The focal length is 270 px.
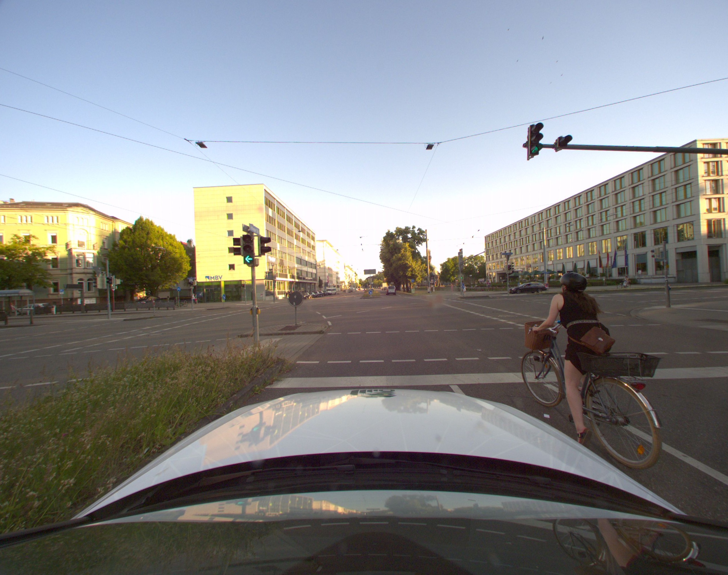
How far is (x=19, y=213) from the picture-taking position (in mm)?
42614

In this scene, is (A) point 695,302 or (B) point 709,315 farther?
(A) point 695,302

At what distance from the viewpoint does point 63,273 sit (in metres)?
43.7

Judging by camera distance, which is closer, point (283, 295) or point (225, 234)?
point (225, 234)

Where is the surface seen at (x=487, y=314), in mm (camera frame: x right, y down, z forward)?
(6237, 1465, 14406)

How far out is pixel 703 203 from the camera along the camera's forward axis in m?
43.7

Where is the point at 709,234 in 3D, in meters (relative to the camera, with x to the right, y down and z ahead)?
(54.55, -8.10, 43.72)

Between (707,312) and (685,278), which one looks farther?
(685,278)

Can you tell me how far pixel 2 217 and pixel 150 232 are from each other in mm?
19683

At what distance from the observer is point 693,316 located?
1126cm

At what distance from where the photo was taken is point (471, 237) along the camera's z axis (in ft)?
75.6

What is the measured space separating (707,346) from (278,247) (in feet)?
205

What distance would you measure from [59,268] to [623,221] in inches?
4111

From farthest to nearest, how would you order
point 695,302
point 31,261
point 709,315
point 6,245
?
point 6,245 > point 31,261 > point 695,302 > point 709,315

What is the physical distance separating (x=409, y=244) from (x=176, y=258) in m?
46.6

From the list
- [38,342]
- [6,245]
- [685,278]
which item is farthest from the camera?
[685,278]

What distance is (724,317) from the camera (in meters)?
10.5

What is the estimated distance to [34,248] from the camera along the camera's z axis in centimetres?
3905

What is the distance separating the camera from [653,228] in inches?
2011

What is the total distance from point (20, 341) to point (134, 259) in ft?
123

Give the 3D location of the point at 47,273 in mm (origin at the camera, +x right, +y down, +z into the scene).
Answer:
(-47169, -1850, 39941)

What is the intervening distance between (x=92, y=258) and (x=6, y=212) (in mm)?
12556

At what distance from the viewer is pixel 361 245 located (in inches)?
928
